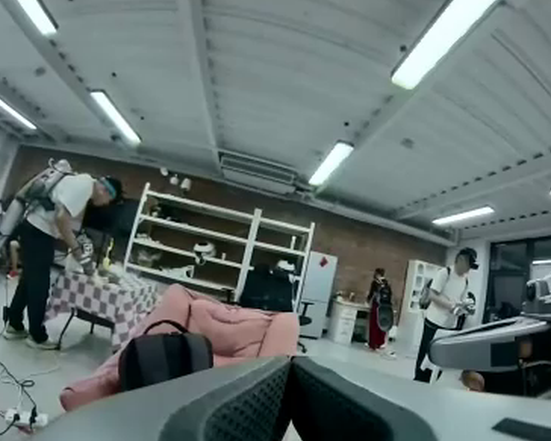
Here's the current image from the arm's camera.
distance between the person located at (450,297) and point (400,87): 7.1ft
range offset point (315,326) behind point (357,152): 2.9ft
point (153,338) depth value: 1.8ft
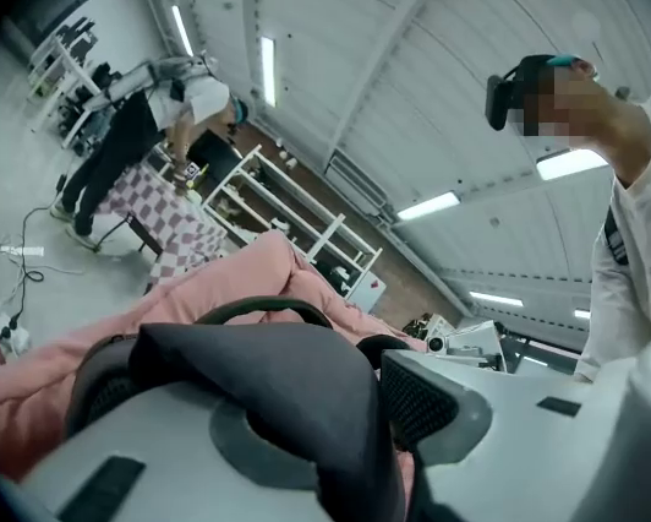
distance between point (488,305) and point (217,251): 19.7ft
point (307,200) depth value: 11.0ft
